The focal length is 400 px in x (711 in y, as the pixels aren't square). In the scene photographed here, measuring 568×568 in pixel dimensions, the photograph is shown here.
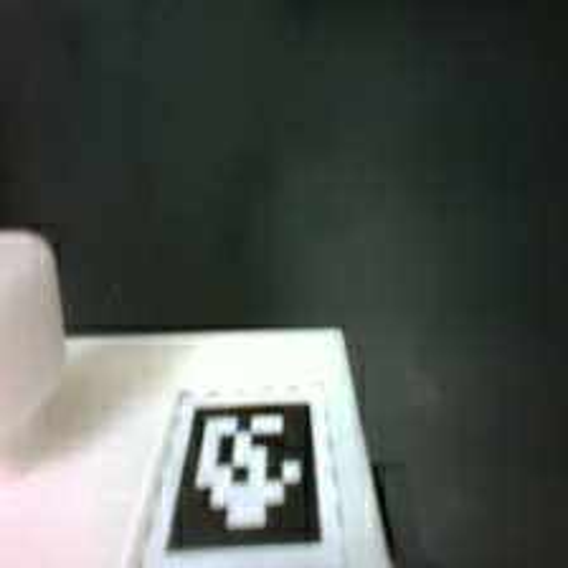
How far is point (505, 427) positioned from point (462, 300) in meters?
0.034

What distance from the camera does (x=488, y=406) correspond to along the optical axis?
0.469ft

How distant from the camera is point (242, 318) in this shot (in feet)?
0.441

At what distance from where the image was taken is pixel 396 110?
0.123 meters

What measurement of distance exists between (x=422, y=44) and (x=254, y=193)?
0.185 ft

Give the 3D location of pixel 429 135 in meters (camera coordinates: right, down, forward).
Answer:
(0.044, -0.025, 0.125)

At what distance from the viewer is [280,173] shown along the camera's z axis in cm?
12.6

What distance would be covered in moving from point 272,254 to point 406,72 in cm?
5.2

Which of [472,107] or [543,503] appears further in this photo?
[543,503]

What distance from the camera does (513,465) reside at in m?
0.148

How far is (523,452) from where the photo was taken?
147 mm

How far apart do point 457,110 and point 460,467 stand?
73 millimetres

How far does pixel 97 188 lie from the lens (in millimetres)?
125

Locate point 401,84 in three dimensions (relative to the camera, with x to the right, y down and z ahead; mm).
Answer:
(34, -33, 121)

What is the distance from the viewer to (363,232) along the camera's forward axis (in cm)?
13.0

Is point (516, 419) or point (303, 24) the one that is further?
point (516, 419)

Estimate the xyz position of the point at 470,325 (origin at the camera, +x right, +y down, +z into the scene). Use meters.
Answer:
(0.062, 0.009, 0.137)

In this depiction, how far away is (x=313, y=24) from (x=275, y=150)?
0.024m

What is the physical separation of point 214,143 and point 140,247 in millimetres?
31

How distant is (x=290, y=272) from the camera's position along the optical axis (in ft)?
0.433
